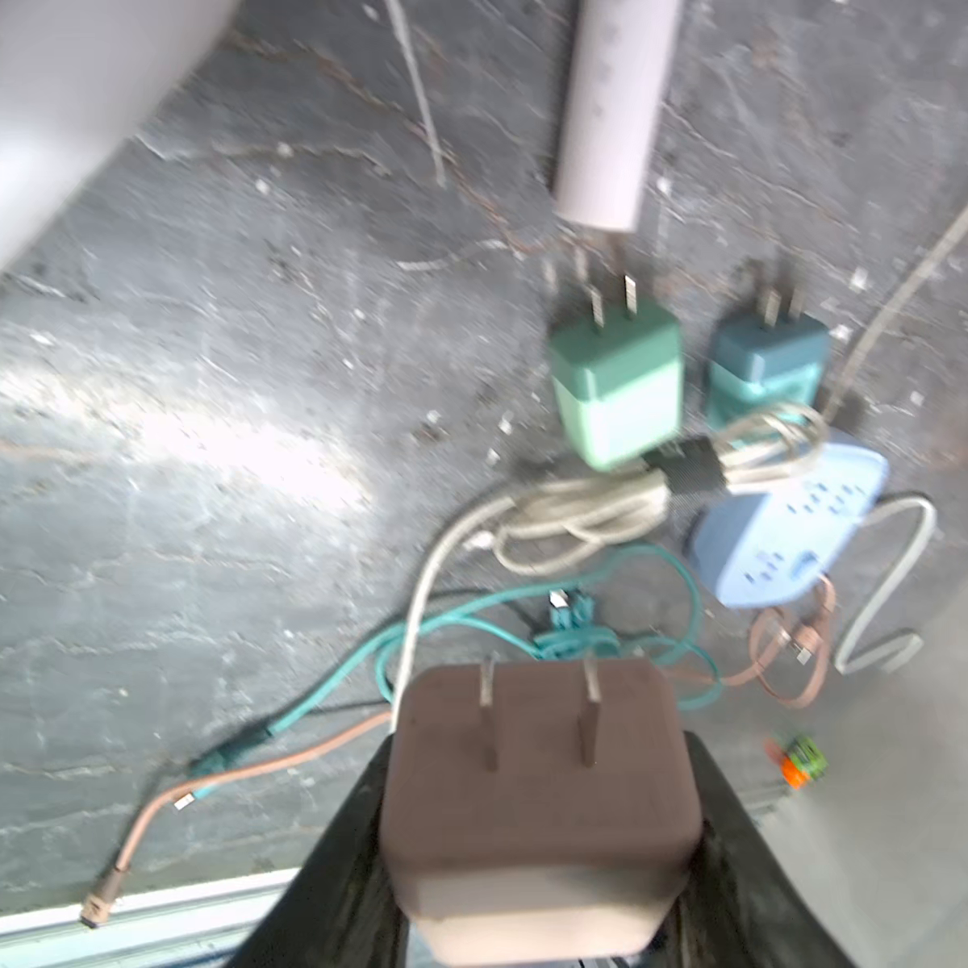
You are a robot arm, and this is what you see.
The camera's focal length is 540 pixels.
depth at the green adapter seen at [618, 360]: 0.175 m
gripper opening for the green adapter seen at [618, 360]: 0.044 m
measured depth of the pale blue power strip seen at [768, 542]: 0.273 m
